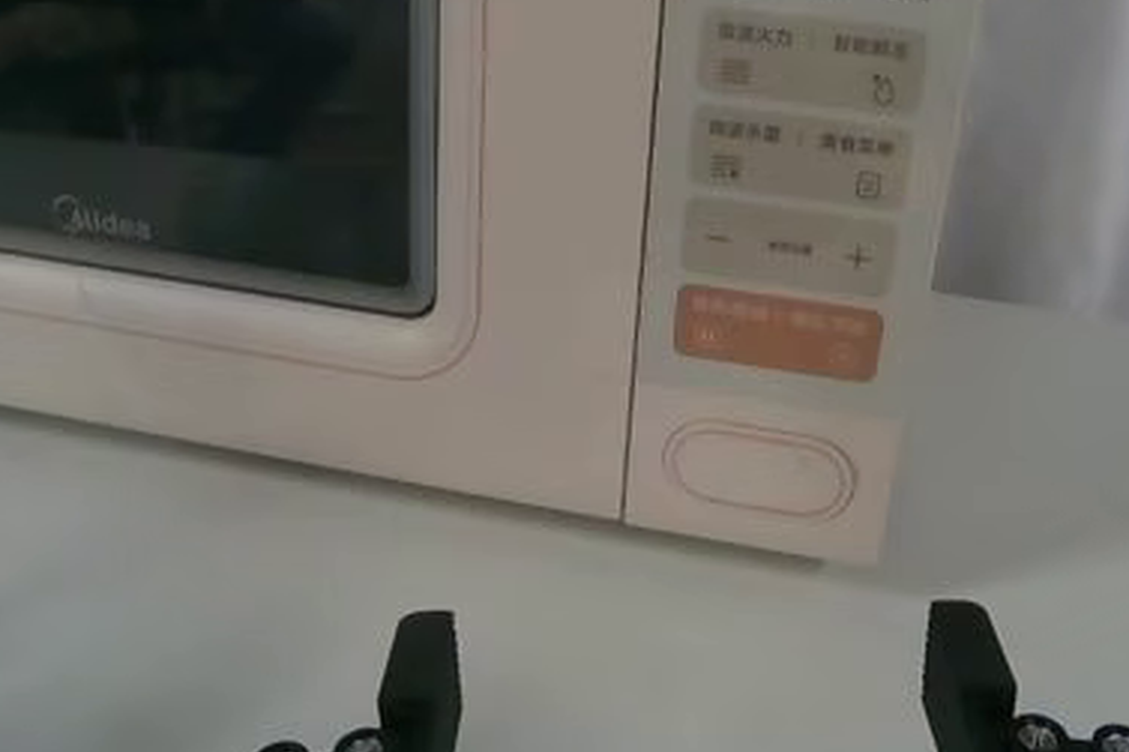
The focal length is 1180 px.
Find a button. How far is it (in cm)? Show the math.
Position in the image: (735, 465)
Edge pixels: (667, 452), (855, 486)
Size in pixels = sqrt((855 - 667)**2 + (486 - 452)**2) = 191 px
Actual size ~ 5.7 cm
Distance = focal length * actual size / size in pixels = 1180 * 5.7 / 191 = 35.2 cm
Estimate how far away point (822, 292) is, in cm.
33.1
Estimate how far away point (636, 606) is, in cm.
36.0
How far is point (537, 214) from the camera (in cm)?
34.1
